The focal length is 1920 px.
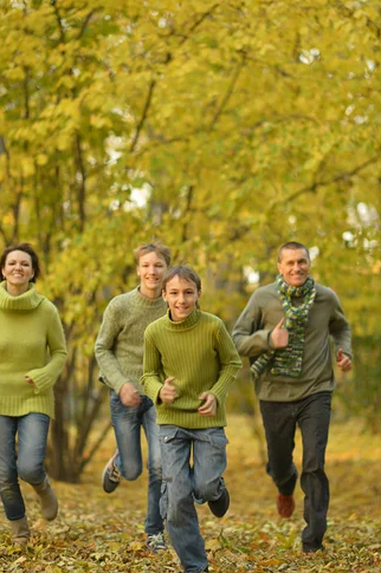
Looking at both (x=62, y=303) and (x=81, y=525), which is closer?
(x=81, y=525)

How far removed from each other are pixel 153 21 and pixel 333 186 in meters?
4.59

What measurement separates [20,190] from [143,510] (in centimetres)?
440

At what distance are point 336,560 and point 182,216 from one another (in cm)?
1111

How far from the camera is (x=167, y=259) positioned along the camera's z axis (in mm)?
13335

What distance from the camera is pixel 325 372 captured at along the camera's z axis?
43.6 ft

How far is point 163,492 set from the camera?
11.4 meters

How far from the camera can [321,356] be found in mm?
13334

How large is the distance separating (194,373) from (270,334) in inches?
89.1

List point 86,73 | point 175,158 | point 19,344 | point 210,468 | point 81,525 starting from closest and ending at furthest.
1. point 210,468
2. point 19,344
3. point 81,525
4. point 86,73
5. point 175,158

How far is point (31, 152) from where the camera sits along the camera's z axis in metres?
21.0

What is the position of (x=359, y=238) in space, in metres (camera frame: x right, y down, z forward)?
(1.92, -0.55, 21.86)

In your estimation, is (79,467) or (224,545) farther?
(79,467)

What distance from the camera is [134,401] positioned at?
12721 mm

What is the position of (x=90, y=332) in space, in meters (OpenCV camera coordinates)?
(-1.15, 0.53, 22.03)

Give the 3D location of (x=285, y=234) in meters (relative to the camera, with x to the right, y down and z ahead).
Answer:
(1.18, -0.64, 23.64)

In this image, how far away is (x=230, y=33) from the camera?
19.6 m

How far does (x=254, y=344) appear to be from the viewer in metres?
13.1

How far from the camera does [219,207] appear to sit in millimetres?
20795

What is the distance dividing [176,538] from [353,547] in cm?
308

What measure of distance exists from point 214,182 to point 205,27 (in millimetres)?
3233

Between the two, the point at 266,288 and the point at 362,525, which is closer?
the point at 266,288

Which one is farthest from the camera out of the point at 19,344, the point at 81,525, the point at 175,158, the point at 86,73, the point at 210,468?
the point at 175,158
